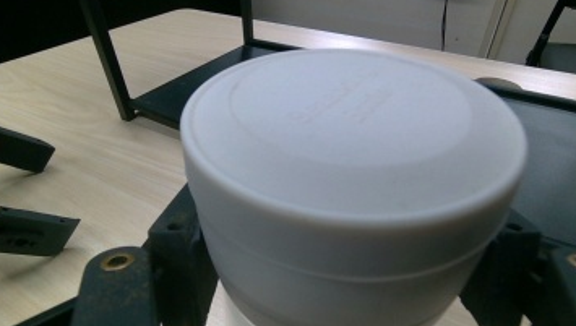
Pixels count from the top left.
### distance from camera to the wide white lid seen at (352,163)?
roughly 56 millimeters

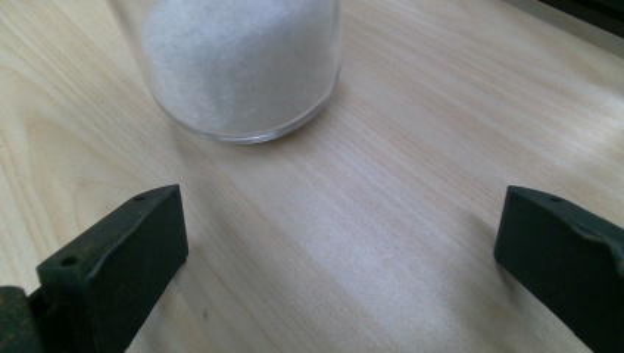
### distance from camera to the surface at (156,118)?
roughly 146 millimeters

